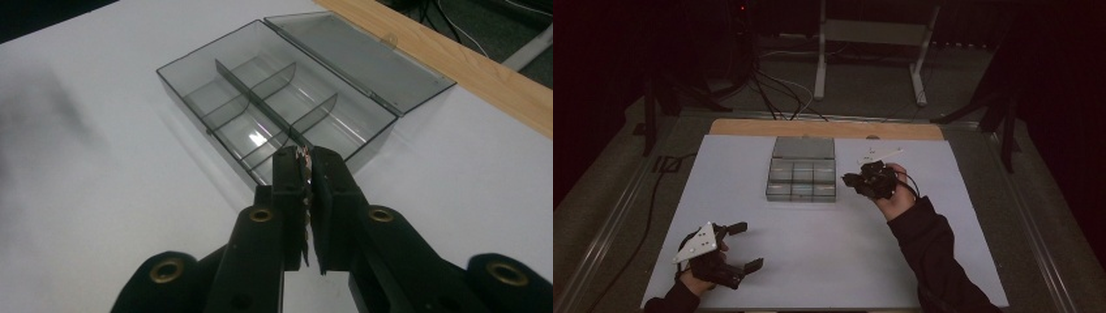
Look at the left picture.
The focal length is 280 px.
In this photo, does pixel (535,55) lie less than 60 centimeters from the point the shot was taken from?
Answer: no
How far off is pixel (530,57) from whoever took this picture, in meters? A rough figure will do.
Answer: It's about 1.25 meters away.
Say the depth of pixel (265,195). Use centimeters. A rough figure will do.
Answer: It's about 9 centimeters away.
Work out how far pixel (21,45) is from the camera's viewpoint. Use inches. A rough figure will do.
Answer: Roughly 14 inches from the viewpoint.
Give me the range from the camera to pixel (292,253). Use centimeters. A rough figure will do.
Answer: Roughly 8 centimeters from the viewpoint.
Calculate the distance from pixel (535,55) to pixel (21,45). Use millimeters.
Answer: About 1753 millimeters apart.
